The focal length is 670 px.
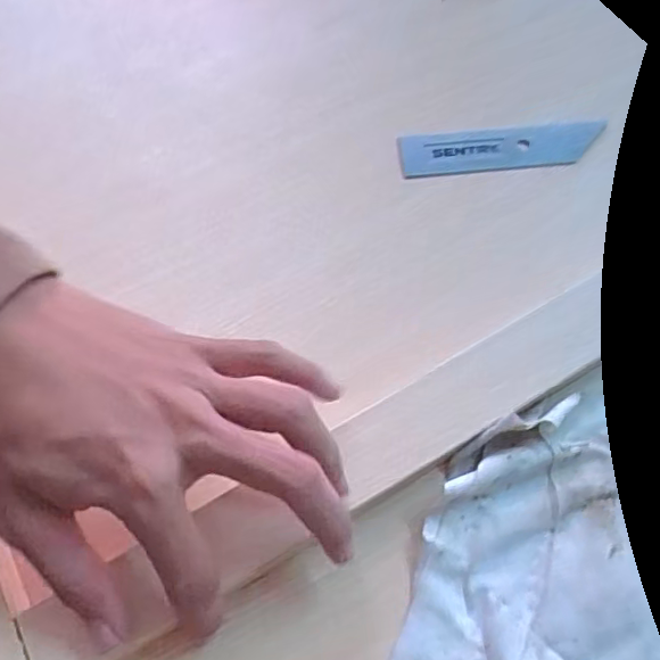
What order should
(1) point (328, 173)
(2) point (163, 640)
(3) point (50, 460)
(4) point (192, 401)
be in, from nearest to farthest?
(3) point (50, 460) < (4) point (192, 401) < (2) point (163, 640) < (1) point (328, 173)

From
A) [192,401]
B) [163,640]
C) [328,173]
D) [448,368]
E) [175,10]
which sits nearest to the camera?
[192,401]

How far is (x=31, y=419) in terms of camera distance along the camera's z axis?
24.0 cm

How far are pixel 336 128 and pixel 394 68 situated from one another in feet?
0.199

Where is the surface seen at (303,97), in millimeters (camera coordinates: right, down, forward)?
(-17, -152, 440)

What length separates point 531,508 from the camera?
311 mm

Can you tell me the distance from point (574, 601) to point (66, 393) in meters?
0.228

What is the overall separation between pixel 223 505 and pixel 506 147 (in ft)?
0.896

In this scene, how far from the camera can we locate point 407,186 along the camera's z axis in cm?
40.9

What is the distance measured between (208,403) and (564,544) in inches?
6.81

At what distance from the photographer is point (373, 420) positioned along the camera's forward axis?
1.049 ft

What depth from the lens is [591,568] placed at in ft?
0.976

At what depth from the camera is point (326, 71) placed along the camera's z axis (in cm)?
44.5

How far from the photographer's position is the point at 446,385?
1.071 ft

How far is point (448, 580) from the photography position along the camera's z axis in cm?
30.0

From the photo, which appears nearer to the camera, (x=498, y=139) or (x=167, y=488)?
(x=167, y=488)

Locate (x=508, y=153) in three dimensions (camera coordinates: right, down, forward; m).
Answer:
(0.110, -0.109, 0.416)

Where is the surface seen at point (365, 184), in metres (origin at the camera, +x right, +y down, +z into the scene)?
(0.022, -0.088, 0.408)

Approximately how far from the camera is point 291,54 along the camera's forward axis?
45.2cm

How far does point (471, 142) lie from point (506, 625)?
274 mm

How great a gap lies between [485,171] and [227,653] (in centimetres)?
30.1

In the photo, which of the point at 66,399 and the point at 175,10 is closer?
the point at 66,399

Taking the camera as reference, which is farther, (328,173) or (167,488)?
(328,173)
